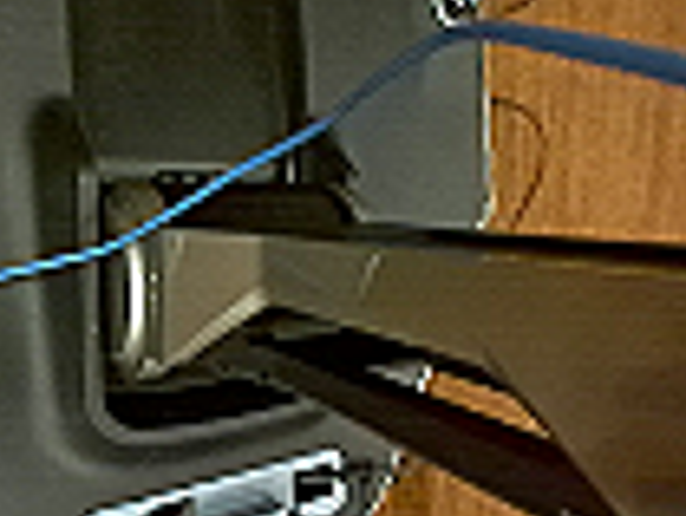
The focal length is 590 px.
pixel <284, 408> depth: 45.4 cm
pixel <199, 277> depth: 29.0 cm
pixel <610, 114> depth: 130.8 cm
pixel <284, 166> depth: 50.6 cm
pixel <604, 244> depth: 18.0 cm
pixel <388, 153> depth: 55.4 cm
